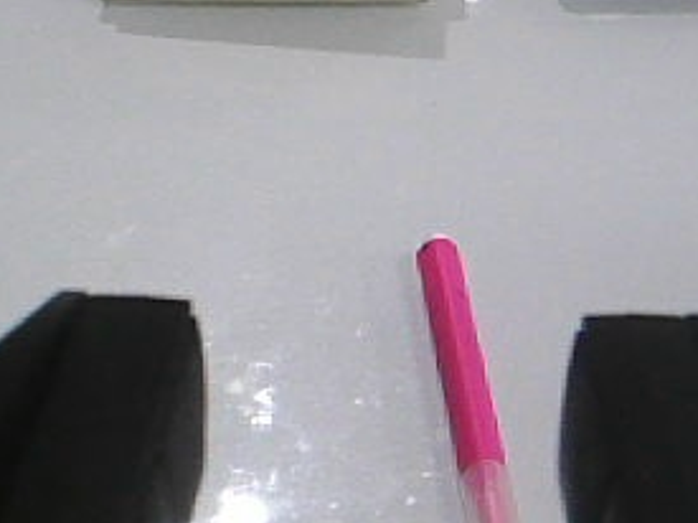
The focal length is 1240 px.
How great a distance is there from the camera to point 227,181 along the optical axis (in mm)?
499

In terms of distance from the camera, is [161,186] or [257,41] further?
[257,41]

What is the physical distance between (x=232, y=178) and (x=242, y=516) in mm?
148

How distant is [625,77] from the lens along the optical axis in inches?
21.28

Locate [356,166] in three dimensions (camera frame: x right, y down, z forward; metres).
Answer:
(0.003, -0.039, 0.505)

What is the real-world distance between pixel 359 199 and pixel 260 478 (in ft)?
0.416

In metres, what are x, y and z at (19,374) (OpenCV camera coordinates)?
(-0.025, 0.008, 0.099)

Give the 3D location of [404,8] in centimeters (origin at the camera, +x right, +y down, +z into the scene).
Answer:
(2.6, -11.8, 57.3)

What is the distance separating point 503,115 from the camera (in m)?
0.524

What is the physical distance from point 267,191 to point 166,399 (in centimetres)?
39.8

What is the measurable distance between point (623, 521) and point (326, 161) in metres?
0.422

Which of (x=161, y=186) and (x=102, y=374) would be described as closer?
(x=102, y=374)

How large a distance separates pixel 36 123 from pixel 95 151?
0.105 feet

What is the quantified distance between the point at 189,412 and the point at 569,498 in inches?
1.33

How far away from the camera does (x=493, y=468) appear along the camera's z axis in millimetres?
398

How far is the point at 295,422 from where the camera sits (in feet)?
1.395

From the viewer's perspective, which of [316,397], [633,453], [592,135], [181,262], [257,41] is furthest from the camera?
[257,41]

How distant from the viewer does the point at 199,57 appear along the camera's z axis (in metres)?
0.552

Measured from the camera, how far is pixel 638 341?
0.108 m

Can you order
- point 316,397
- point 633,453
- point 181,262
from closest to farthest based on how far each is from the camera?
point 633,453 → point 316,397 → point 181,262

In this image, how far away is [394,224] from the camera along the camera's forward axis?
483 mm

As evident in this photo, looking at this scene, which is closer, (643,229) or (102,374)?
(102,374)

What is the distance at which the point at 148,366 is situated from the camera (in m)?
0.104
